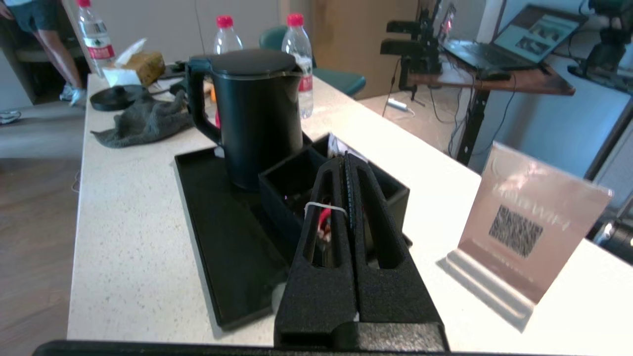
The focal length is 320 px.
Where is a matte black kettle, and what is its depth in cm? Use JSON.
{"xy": [257, 113], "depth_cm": 44.2}
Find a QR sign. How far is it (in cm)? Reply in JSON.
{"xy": [529, 223], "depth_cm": 30.8}
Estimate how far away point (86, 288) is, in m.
0.368
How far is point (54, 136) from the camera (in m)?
2.605
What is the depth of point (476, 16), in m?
2.902
